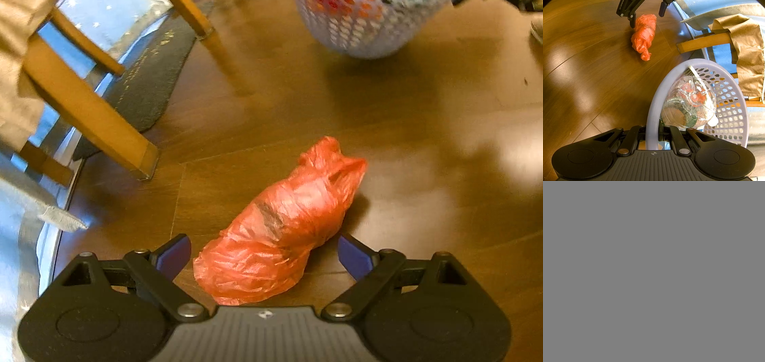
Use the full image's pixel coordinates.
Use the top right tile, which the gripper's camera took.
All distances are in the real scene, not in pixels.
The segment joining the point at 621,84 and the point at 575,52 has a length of fourteen centimetres.
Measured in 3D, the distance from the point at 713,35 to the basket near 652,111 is forty-two centimetres.
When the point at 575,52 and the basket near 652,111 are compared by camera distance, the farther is the point at 575,52.
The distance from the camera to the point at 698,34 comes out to sixty-four centimetres.
